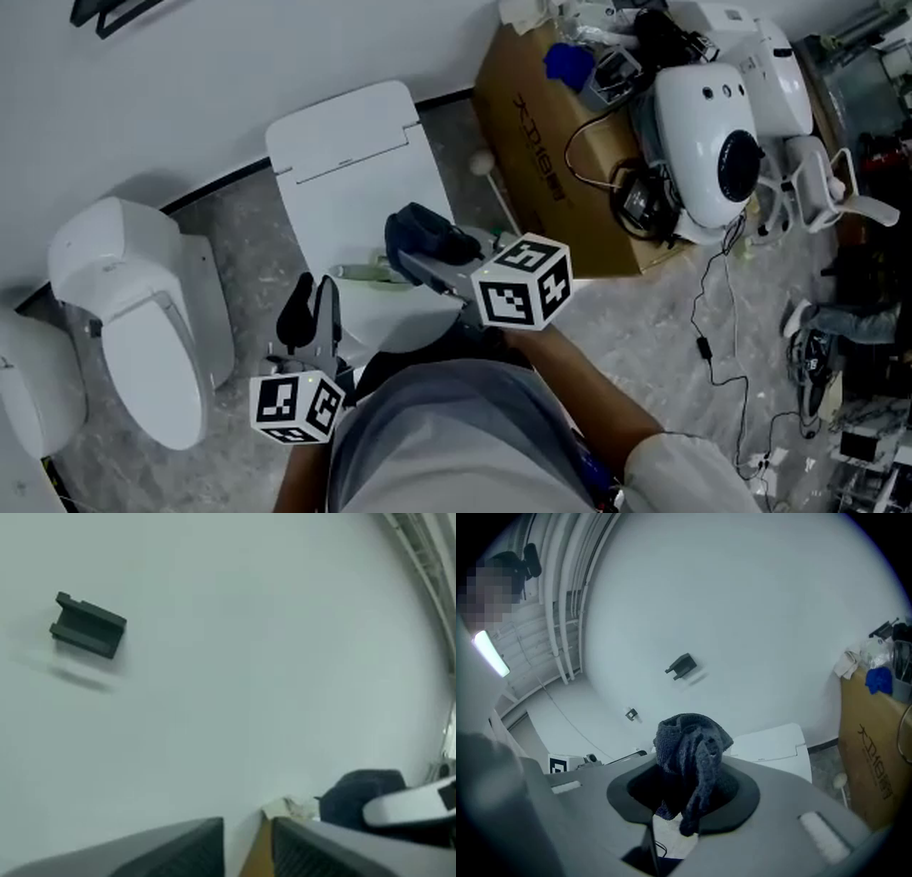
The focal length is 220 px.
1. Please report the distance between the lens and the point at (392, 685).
125.3 centimeters
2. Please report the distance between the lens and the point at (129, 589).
55.8 centimeters
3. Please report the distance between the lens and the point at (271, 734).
82.6 centimeters
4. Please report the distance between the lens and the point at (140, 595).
57.5 centimeters
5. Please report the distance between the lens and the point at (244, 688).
75.0 centimeters
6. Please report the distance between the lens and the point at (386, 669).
119.2 centimeters
